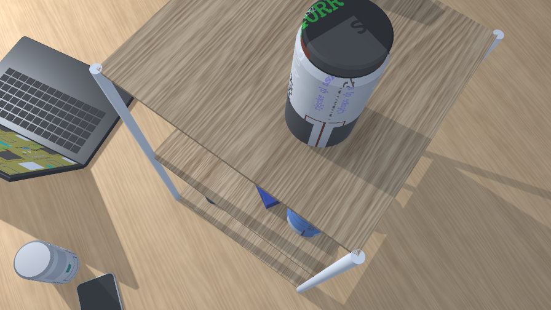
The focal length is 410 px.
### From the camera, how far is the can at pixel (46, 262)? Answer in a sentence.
It's roughly 69.6 cm from the lens.

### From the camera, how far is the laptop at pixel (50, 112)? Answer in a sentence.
It's roughly 91.8 cm from the lens.

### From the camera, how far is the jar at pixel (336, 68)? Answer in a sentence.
It's roughly 27.5 cm from the lens.

